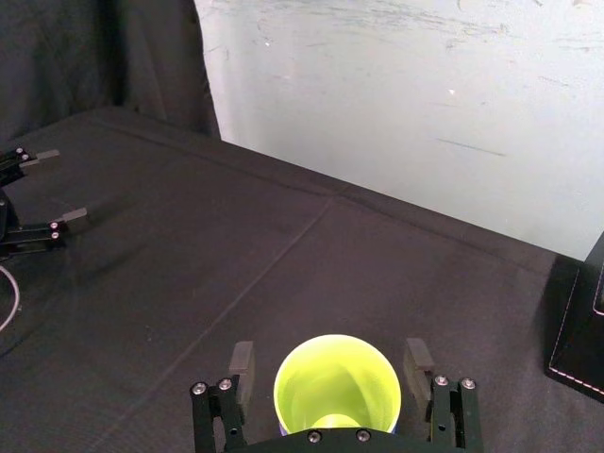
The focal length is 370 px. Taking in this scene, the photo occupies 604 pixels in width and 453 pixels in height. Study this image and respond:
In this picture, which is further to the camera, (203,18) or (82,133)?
(203,18)

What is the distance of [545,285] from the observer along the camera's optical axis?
359 millimetres

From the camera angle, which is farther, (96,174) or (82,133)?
(82,133)

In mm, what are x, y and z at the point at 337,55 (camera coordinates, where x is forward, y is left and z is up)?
(703, -61, 337)

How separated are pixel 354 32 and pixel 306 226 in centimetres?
41.9

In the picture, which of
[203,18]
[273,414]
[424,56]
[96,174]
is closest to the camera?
[273,414]

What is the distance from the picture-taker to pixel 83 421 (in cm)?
28.7

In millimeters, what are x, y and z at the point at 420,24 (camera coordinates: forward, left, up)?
(584, -182, 330)

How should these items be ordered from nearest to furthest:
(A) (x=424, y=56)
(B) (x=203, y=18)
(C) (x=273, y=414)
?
(C) (x=273, y=414) → (A) (x=424, y=56) → (B) (x=203, y=18)

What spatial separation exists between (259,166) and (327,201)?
13.3 centimetres

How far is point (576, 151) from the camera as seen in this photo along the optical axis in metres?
0.554

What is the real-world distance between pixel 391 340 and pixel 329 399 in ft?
0.349

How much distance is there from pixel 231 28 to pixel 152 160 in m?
0.423

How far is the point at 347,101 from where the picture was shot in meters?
0.747

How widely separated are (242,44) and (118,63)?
10.40 inches

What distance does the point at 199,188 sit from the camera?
1.703 ft

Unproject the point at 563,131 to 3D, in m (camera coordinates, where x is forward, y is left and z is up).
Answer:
(0.549, -0.385, 0.150)

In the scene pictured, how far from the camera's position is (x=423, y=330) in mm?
330

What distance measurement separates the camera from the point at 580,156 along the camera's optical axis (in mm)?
554

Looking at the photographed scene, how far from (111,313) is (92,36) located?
59.7 centimetres

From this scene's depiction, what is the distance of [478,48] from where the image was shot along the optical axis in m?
0.555

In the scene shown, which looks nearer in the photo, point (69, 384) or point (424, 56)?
point (69, 384)

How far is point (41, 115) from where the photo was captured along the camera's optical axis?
2.275 feet
